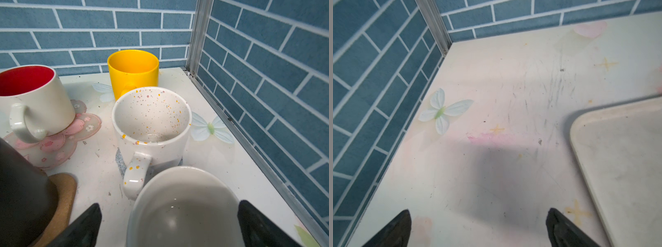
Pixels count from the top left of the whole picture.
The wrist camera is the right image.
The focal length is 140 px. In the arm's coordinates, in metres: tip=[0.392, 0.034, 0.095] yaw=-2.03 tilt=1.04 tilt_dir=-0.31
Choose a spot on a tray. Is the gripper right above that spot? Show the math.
Tray: at (627, 160)
Spot straight below the gripper: (497, 215)
Gap right in the image ≈ 0.152 m
Gap up in the image ≈ 0.049 m
Image right, in the arm's axes = (cos(yaw), sin(yaw)) = (cos(-2.03), sin(-2.03)) = (-0.443, -0.896)
Image up, in the arm's axes = (-sin(yaw), cos(yaw)) = (0.896, -0.443)
Move = gap right * image right + gap up * image up = 0.152 * (-0.443, -0.896) + 0.049 * (0.896, -0.443) = (-0.023, -0.158) m
New position = tip + move = (0.392, 0.034) + (-0.023, -0.158) = (0.369, -0.124) m
Distance to move = sqrt((-0.023)^2 + (-0.158)^2) = 0.160 m
Lined up (within 0.02 m)? 0.160 >= 0.02, so no
